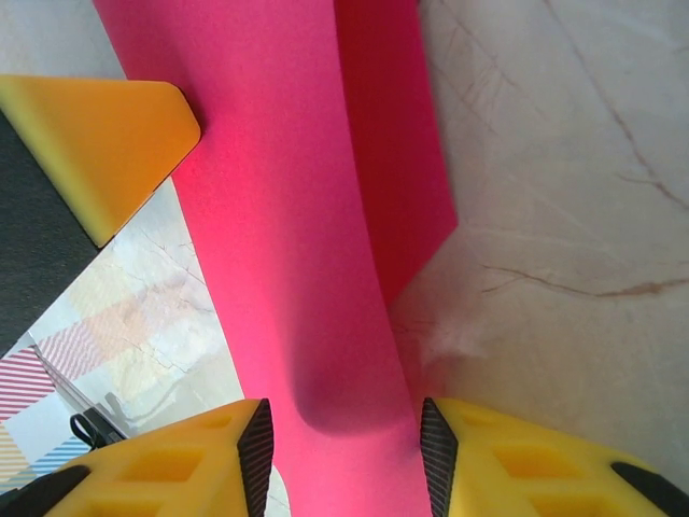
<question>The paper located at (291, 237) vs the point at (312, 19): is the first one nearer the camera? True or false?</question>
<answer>False</answer>
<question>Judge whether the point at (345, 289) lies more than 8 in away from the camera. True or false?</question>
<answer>False</answer>
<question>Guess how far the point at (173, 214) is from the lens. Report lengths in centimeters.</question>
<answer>About 14.2 cm</answer>
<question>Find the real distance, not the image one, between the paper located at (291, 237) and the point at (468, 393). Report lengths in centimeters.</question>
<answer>About 5.2 cm</answer>
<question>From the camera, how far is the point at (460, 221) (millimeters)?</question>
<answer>About 74 mm</answer>
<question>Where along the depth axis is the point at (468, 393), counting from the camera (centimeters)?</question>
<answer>About 9.0 cm</answer>
